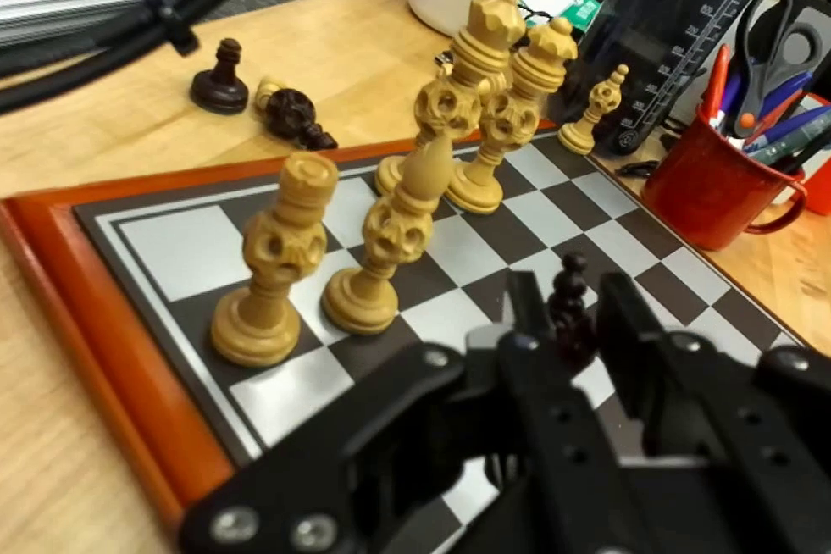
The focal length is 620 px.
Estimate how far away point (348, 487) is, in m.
0.09
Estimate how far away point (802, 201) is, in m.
0.48
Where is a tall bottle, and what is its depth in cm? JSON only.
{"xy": [662, 46], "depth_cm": 46.0}
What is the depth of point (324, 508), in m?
0.08
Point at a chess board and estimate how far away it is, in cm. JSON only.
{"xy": [134, 368], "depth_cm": 19.5}
